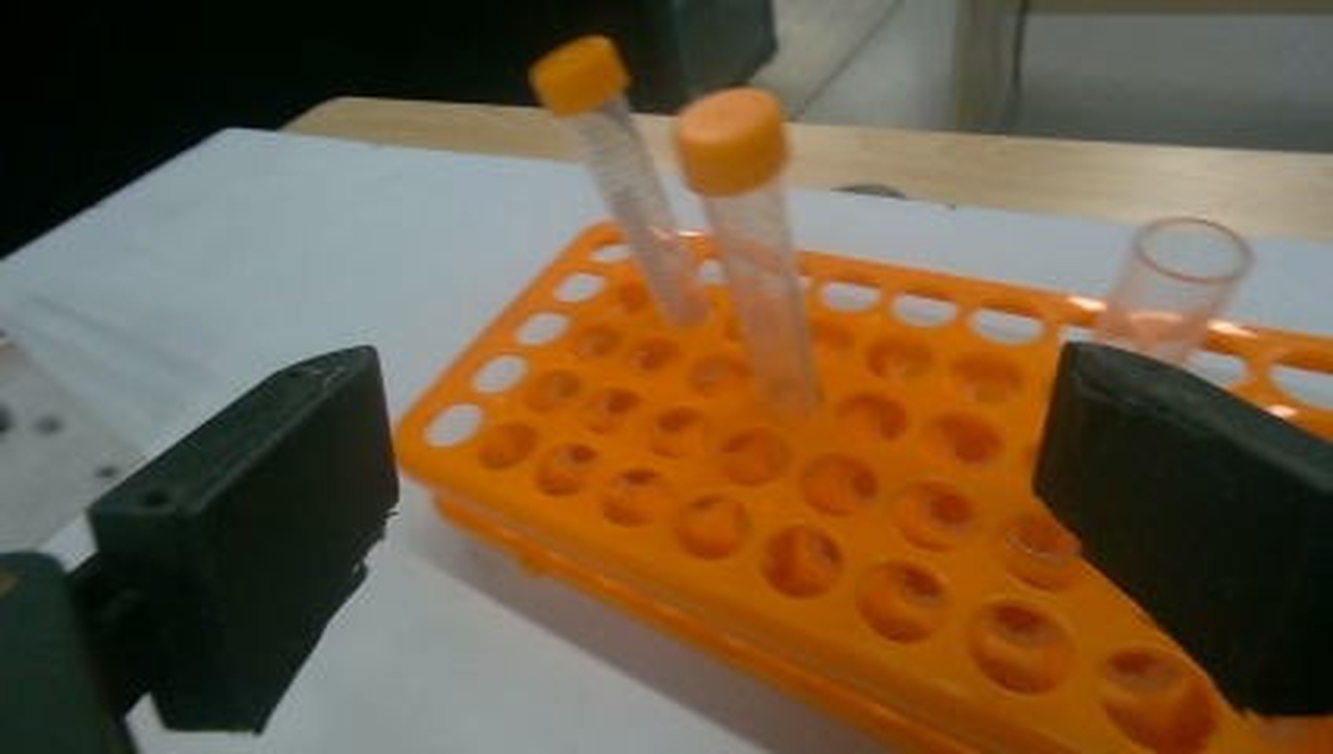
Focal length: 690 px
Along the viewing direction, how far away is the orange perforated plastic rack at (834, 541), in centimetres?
15.4 centimetres
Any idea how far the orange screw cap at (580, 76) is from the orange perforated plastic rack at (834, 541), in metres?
0.124 metres
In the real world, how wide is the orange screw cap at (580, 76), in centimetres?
2.1 centimetres
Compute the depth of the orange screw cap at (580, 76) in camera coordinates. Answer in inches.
6.4 inches
